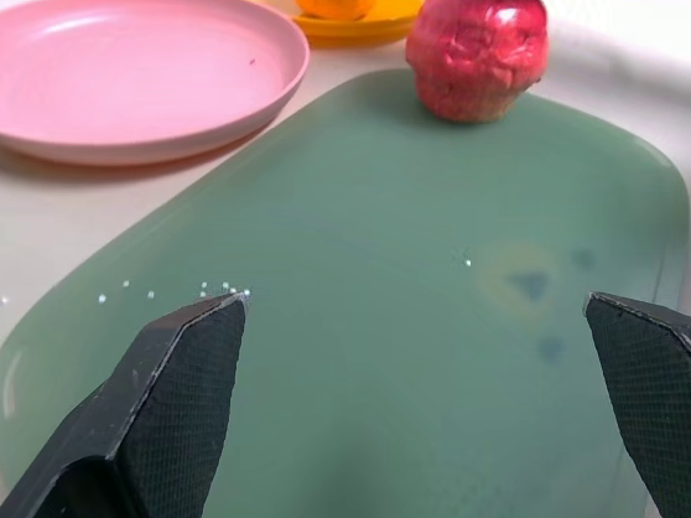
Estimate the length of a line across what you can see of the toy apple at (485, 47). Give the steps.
True size ≈ 7.8 cm
Opposite edges: (405, 47), (549, 47)
Size in the image = 549 − 405 = 144 px
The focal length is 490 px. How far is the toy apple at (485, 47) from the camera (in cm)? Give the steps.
Distance from the camera = focal length × true size / size in the image = 490 × 7.8 / 144 = 26.5 cm
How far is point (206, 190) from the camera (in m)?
0.23
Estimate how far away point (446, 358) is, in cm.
17.4
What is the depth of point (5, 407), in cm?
15.0
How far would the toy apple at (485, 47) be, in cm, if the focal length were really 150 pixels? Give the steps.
Distance from the camera = focal length × true size / size in the image = 150 × 7.8 / 144 = 8.1 cm
